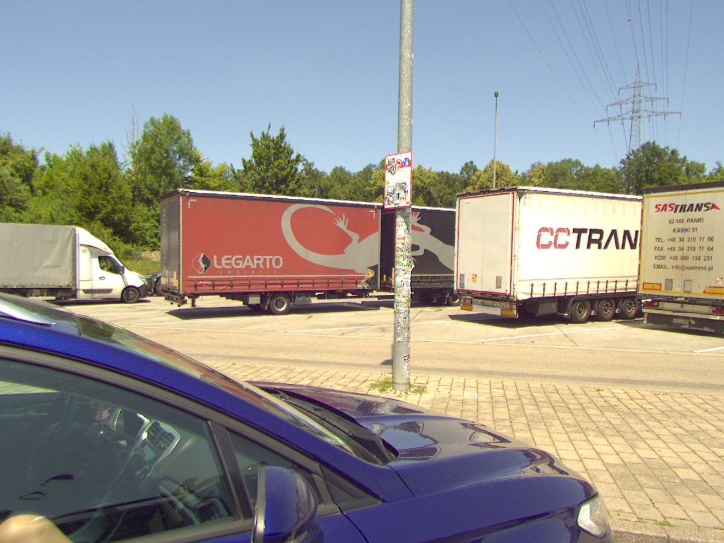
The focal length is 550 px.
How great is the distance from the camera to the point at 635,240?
652 inches

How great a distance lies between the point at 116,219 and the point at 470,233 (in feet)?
91.0

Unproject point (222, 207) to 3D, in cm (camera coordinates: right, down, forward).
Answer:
(-461, -202, 1774)

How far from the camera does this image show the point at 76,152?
43863 mm

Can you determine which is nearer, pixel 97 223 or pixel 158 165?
pixel 97 223

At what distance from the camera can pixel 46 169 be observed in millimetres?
42220

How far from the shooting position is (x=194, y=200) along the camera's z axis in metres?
17.2

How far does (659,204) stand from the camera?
53.7 feet

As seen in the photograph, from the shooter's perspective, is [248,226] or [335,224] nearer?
[248,226]

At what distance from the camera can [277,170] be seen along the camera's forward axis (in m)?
43.7

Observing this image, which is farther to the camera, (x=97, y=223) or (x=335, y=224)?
(x=97, y=223)

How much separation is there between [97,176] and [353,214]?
24.0 meters

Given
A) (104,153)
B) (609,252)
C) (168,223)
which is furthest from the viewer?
(104,153)

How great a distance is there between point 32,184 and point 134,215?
10524 mm

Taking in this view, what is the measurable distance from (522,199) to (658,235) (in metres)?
4.04

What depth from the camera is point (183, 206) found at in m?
17.0

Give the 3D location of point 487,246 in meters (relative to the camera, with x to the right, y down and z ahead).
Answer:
(3.79, -0.73, 16.88)

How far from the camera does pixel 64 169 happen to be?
4032 centimetres

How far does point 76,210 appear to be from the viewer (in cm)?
3535

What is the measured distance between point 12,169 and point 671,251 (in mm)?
41769

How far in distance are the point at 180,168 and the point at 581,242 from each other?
104ft

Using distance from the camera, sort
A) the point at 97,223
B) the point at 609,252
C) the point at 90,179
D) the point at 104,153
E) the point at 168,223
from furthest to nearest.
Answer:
the point at 104,153 > the point at 90,179 > the point at 97,223 > the point at 609,252 > the point at 168,223

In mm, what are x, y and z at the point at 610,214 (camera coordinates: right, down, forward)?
(8179, -1821, 18615)
